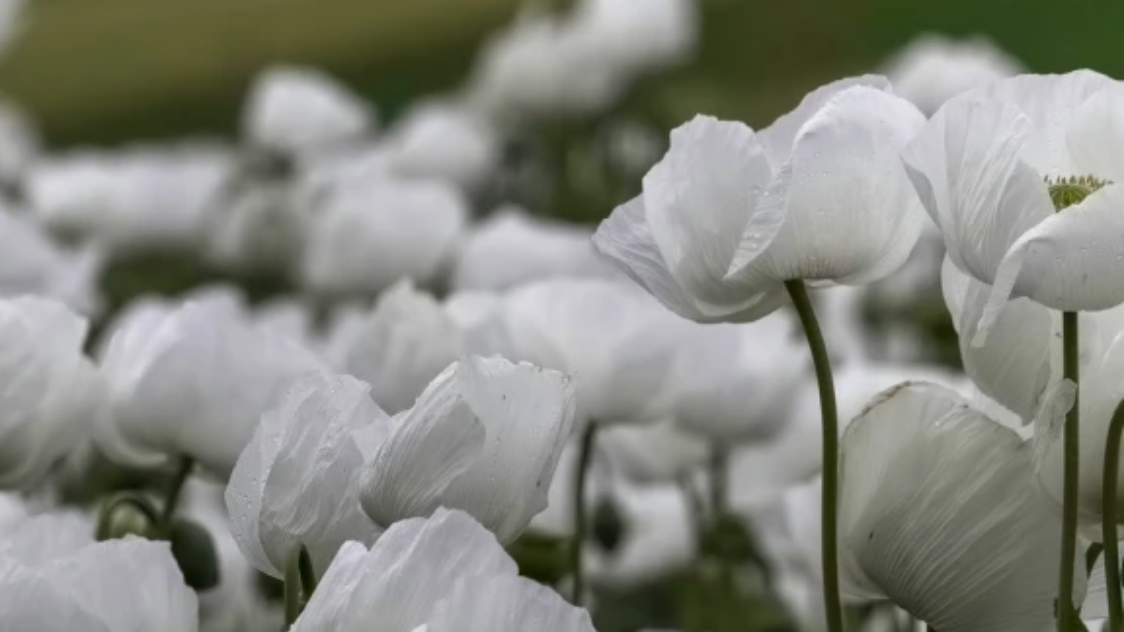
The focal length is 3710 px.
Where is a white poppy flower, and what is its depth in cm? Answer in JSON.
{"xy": [773, 203], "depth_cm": 95.7}
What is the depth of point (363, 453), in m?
0.95
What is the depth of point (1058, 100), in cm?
96.6
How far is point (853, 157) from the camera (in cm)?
95.7
